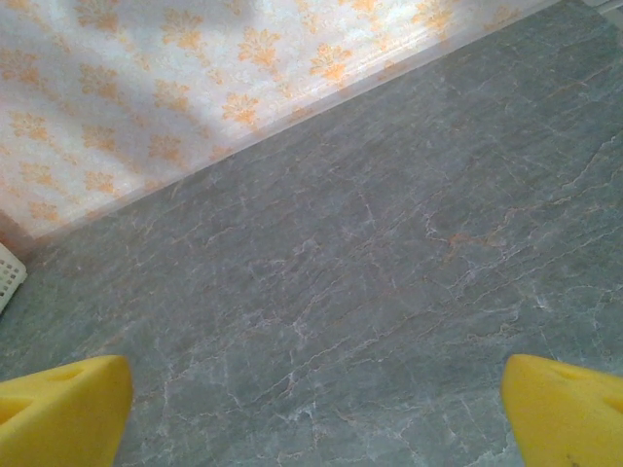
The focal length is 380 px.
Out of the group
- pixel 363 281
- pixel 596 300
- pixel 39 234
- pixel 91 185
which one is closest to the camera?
pixel 596 300

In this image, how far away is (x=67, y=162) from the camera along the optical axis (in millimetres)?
601

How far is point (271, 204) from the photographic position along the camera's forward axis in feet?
1.468

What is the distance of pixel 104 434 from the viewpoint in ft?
0.274

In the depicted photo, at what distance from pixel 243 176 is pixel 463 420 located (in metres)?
0.382

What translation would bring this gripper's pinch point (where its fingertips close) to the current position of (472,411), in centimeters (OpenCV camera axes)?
(9.9, 7.9, 14.4)

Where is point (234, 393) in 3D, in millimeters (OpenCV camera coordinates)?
(-70, 140, 324)

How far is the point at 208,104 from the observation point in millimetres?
538

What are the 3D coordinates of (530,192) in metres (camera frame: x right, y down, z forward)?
(0.173, -0.031, 0.304)

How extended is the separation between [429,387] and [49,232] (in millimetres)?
739

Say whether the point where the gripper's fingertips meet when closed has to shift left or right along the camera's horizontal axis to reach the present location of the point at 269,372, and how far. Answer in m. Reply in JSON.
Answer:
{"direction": "left", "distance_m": 0.039}

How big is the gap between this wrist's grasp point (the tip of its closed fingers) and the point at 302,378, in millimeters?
226

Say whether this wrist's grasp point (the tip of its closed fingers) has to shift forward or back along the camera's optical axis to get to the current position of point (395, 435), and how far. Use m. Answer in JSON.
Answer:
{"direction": "forward", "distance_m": 0.156}

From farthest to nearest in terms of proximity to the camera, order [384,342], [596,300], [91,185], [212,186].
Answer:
[91,185] > [212,186] > [384,342] > [596,300]

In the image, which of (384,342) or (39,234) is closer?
(384,342)

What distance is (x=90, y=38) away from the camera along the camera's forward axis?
0.464m

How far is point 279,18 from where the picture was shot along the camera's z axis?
45.9cm

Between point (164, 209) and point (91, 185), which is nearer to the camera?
point (164, 209)

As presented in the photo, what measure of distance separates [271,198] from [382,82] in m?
0.213

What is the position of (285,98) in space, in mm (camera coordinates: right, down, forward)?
(-42, -186, 537)

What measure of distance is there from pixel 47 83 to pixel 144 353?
0.386 m

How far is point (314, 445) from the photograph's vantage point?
10.62 inches

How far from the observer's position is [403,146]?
0.401m

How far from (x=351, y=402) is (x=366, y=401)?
0.011 meters

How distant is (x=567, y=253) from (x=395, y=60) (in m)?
0.345

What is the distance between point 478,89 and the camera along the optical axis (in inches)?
15.74
